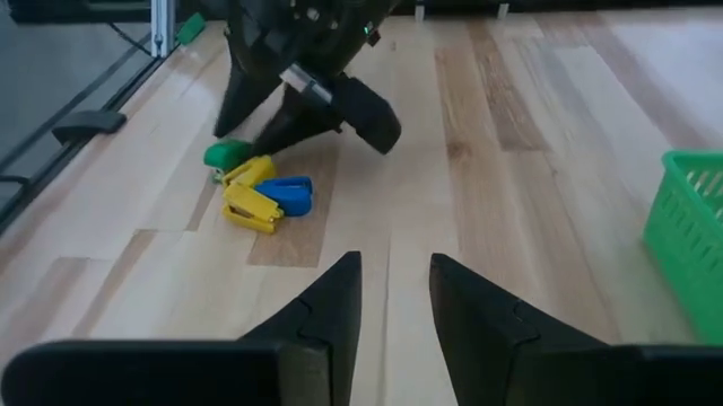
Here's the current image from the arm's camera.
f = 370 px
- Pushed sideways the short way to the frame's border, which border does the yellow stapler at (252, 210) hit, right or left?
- Left
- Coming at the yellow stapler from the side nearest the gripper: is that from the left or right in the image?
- Right
